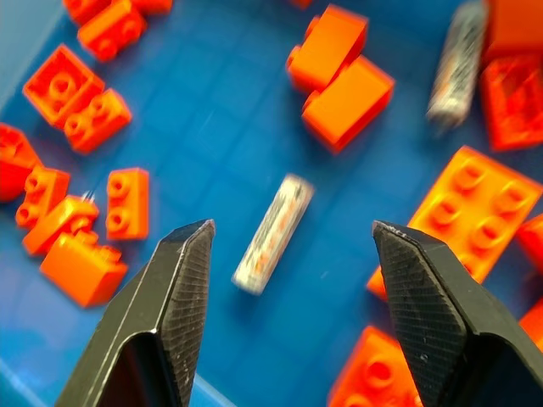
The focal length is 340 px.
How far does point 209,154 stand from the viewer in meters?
0.163

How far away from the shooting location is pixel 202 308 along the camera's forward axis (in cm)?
8.5

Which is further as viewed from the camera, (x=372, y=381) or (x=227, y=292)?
(x=227, y=292)

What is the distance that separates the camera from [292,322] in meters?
0.139

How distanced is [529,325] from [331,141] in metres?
0.094

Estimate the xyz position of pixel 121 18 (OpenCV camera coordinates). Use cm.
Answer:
(-7.7, -9.7, 17.4)

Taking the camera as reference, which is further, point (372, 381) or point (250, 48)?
point (250, 48)

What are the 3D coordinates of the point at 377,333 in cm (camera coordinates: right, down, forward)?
(4.0, 4.8, 12.2)

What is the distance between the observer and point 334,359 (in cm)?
13.1

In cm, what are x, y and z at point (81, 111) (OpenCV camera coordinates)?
(-9.8, -4.8, 17.4)

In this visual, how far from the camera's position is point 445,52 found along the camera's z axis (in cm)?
13.7

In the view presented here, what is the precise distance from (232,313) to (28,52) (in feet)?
0.622

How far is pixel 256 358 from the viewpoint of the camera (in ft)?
0.456

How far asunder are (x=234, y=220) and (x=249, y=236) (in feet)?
0.035

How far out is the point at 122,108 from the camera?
17.0 centimetres

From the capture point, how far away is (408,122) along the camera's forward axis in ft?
0.465

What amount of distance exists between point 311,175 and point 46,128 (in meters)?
0.152

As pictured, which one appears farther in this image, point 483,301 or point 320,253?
point 320,253

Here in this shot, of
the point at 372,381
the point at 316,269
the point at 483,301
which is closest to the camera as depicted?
the point at 483,301

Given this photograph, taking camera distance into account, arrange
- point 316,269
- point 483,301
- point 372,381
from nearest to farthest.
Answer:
point 483,301 → point 372,381 → point 316,269

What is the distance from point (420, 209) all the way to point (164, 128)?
12.6 centimetres

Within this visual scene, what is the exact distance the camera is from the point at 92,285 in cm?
14.5
